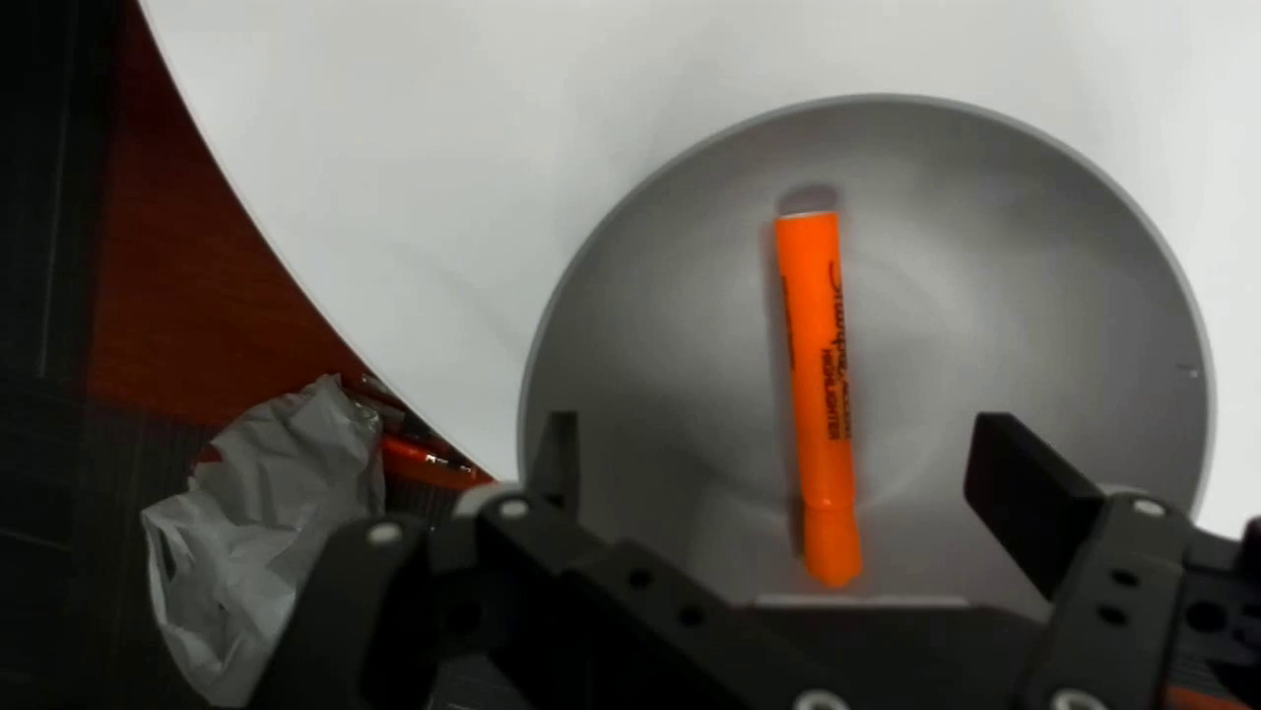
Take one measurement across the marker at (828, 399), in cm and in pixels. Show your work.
True span ≈ 1.5 cm
Endpoints: (792, 402), (848, 398)
Span in pixels = sqrt((848 - 792)^2 + (402 - 398)^2) = 56 px
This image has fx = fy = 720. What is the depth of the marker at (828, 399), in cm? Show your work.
Depth = focal length * true span / span in pixels = 720 * 1.5 / 56 = 19.3 cm
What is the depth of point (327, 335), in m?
1.026
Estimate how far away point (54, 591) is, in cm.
112.6
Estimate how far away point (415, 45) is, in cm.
22.0
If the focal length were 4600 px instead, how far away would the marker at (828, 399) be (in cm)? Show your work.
Depth = focal length * true span / span in pixels = 4600 * 1.5 / 56 = 123.2 cm
